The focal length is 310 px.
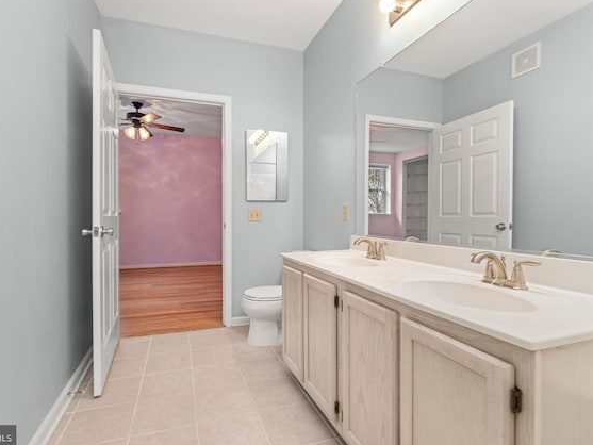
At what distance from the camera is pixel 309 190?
2.93 m

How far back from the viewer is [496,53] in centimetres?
125

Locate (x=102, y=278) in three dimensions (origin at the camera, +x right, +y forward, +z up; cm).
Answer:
(-113, 176, -33)

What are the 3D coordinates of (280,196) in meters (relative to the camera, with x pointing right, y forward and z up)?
(-0.16, 2.95, 0.25)

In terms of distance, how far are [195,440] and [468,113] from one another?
73.6 inches

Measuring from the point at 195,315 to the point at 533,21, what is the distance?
3.14m

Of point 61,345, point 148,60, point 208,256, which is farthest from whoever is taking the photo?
point 208,256

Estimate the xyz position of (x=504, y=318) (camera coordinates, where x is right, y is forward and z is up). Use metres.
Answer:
(0.47, 0.73, -0.22)

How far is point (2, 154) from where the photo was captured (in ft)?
3.48

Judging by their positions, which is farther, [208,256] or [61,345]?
[208,256]

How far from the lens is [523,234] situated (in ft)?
3.87

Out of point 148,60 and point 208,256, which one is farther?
point 208,256

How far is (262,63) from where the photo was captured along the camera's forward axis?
287cm

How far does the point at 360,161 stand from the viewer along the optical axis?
84.9 inches

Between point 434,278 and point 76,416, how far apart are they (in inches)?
71.6

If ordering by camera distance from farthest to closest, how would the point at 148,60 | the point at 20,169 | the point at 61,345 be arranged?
1. the point at 148,60
2. the point at 61,345
3. the point at 20,169

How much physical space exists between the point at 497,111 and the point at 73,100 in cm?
221

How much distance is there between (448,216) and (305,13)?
6.54 feet

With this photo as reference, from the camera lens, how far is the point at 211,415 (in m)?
1.52

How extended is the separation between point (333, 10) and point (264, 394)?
2.75m

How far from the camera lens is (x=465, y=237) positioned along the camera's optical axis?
140 centimetres

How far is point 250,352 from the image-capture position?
2254 mm

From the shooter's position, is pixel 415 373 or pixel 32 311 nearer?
pixel 415 373
